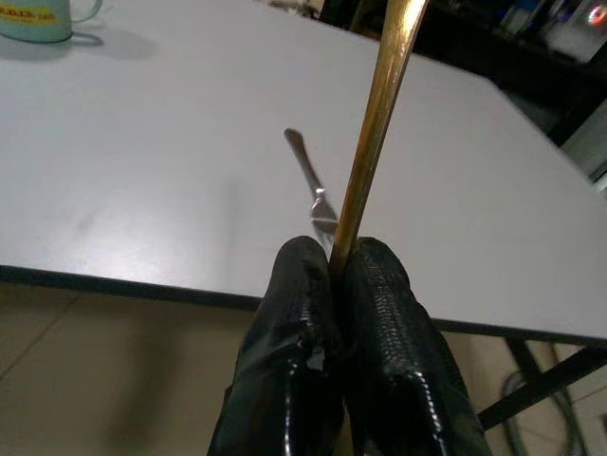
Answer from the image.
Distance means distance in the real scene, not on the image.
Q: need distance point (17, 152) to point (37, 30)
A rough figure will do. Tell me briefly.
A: roughly 18 cm
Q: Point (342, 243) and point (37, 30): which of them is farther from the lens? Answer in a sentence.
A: My answer is point (37, 30).
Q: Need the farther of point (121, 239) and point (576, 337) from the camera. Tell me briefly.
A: Point (576, 337), by depth.
